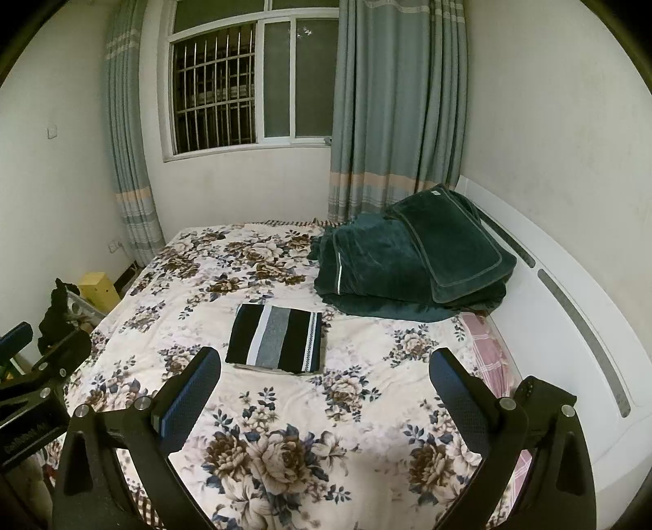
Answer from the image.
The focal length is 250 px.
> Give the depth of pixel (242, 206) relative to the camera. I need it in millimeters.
1873
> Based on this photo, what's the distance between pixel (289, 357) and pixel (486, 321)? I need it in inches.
36.8
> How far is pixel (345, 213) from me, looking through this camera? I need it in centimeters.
179.6
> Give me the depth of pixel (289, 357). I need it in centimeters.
77.7
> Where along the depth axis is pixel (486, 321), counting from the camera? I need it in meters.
1.012
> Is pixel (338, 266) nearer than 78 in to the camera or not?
yes
